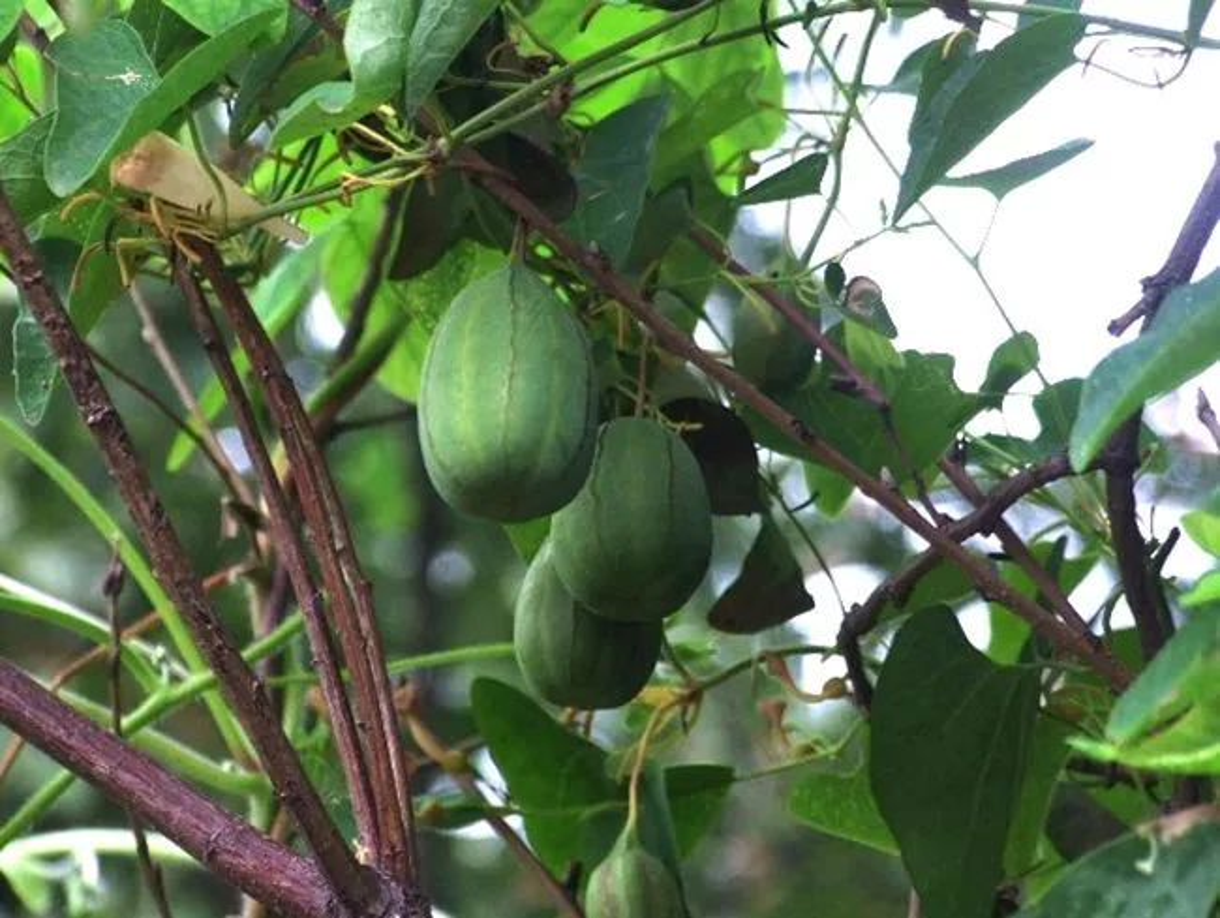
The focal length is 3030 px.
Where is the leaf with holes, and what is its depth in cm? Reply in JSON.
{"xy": [124, 92], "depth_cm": 52.8}
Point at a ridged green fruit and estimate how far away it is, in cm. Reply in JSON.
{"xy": [507, 400], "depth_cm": 53.9}
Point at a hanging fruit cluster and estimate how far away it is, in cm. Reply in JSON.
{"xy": [565, 477], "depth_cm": 54.1}
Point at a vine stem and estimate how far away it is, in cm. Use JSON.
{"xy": [796, 425], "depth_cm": 57.1}
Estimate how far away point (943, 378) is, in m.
0.61
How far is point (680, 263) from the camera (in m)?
0.65
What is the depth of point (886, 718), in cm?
59.4
